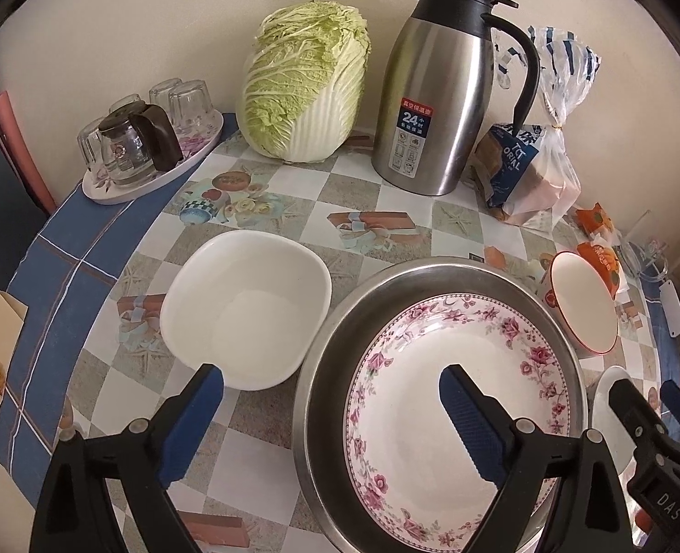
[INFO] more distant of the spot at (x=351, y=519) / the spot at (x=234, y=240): the spot at (x=234, y=240)
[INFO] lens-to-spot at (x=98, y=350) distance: 7.6 inches
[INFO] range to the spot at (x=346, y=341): 6.5 inches
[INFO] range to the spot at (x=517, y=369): 7.3 inches
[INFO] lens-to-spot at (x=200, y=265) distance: 7.4 inches
